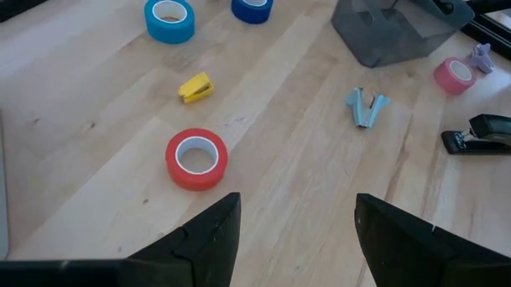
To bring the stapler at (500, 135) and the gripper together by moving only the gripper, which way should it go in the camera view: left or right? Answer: right
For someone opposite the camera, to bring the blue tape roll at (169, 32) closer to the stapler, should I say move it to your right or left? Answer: left
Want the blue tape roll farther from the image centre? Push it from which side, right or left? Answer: right
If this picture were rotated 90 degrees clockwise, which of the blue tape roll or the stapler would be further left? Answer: the stapler
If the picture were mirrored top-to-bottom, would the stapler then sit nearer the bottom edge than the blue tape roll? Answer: no
